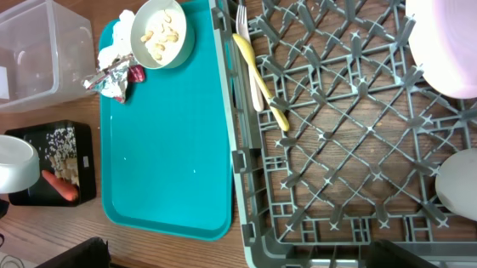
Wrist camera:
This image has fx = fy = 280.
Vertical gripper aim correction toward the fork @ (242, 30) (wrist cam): Up.
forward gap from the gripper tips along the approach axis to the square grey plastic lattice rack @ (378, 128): 27.8 cm.
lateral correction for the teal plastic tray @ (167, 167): Left.
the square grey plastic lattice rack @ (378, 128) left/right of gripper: Right.
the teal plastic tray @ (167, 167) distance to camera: 52.2 cm.
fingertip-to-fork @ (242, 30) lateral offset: 0.5 cm right.
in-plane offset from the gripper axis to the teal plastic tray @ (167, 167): 13.5 cm left, 17.2 cm down.
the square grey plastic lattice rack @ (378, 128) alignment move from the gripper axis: 18.8 cm right, 5.4 cm down.
